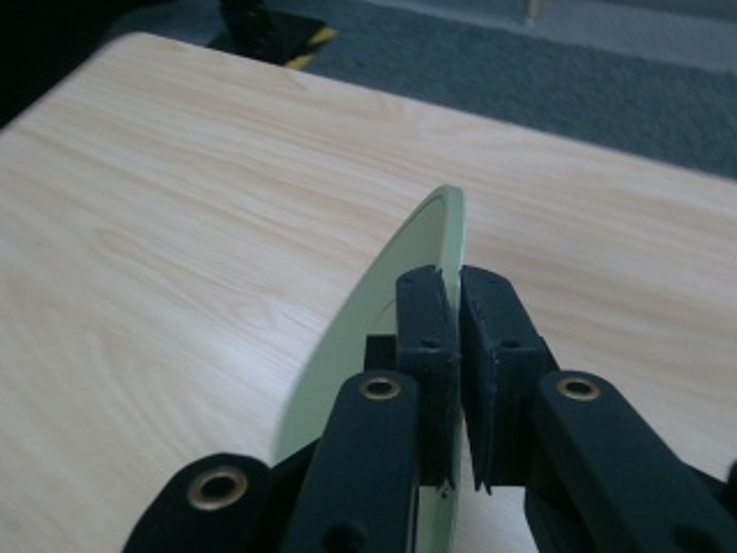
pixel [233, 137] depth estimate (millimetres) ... 362
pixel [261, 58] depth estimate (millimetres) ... 1446
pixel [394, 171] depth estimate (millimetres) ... 316
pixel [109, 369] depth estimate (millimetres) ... 277
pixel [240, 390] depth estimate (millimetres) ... 254
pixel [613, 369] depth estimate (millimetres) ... 223
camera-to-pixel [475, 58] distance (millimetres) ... 1296
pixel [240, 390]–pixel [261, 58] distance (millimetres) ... 1392
